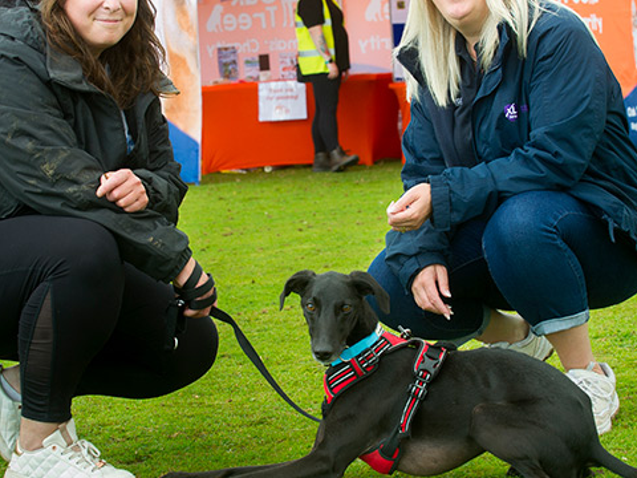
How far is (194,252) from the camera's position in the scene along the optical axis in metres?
7.66

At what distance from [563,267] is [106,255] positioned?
56.6 inches

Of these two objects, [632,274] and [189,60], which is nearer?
[632,274]

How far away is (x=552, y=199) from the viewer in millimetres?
3541

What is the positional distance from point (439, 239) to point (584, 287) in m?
0.50

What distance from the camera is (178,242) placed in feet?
10.7

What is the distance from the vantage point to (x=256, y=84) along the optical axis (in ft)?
41.9

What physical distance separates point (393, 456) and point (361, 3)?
431 inches

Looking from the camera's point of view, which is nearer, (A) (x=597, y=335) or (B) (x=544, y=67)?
(B) (x=544, y=67)

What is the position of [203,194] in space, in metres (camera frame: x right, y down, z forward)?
(-1.18, -0.46, 11.17)

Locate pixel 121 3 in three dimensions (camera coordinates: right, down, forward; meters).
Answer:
(-0.61, -0.73, 3.35)

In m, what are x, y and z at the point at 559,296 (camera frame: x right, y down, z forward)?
(0.77, 0.19, 3.50)

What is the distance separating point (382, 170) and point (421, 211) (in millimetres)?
8503

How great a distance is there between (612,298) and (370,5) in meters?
10.2

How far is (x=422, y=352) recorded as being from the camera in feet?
10.7

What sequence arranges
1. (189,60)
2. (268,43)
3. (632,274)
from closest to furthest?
(632,274) < (189,60) < (268,43)

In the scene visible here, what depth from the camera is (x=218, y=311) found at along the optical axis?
12.5ft

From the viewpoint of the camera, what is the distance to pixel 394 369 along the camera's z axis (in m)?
3.27

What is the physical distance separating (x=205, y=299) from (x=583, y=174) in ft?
4.33

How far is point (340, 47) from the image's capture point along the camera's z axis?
11820mm

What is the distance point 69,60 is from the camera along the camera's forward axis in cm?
323

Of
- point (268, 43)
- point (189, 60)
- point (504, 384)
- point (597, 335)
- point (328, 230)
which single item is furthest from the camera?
point (268, 43)

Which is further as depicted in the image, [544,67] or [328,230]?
[328,230]
